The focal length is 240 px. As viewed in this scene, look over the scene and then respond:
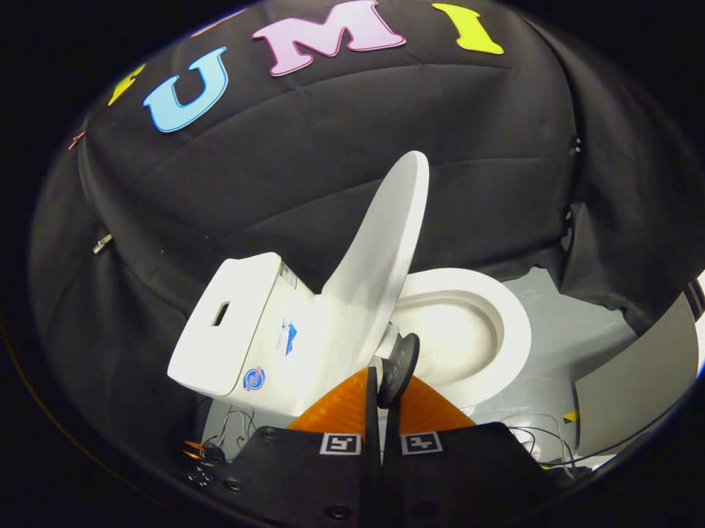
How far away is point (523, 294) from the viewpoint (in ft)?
2.759

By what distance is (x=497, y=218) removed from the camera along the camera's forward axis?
71.4cm

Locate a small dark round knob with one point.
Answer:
(399,366)

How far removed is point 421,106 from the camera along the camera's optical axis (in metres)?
0.467

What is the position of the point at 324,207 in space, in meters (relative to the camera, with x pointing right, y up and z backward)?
(-0.082, 0.186, -0.677)

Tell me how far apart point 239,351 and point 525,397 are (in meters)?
0.829

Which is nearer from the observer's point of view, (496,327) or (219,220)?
(496,327)

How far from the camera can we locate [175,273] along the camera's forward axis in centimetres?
81.4

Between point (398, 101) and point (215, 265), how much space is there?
850 mm

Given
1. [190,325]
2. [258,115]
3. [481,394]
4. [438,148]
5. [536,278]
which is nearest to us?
[481,394]

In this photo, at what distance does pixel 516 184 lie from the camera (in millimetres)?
615

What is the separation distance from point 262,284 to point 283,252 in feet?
1.100

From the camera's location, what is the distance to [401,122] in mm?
504

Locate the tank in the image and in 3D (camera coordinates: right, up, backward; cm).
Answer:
[235, 330], at (-20.8, -12.9, -37.2)

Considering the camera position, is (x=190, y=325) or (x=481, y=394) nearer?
(x=481, y=394)

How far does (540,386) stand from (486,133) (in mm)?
936

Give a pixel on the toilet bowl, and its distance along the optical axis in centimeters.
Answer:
(492, 330), 44.7 centimeters

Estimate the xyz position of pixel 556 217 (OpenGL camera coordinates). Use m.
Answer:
(0.815, 0.234, -0.702)

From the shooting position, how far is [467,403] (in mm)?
307

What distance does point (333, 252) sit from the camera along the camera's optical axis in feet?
2.599
